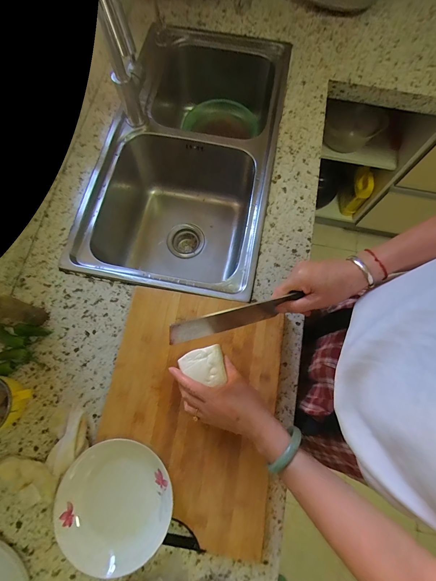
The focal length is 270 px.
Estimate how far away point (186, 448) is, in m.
0.457
